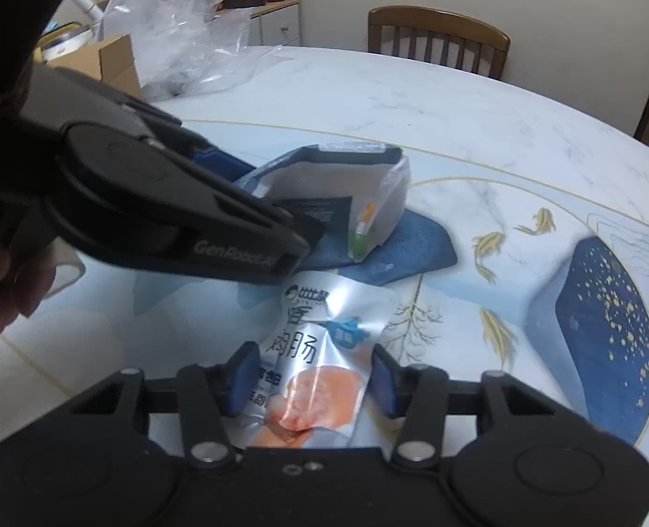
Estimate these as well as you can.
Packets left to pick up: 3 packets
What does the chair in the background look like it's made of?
It looks like it's made of brown wood.
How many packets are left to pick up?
3 packets
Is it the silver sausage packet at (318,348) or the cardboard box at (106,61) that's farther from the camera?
The cardboard box
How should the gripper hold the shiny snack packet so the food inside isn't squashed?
Gently, with a light squeeze
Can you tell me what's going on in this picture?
Two black grippers are working over a round marble-patterned table, with a shiny food packet between the jaws of the nearer one and an open blue and white bag just behind it.
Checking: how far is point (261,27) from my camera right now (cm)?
About 80.7 centimetres
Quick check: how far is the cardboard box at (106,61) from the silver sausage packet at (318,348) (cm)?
About 37.5 centimetres
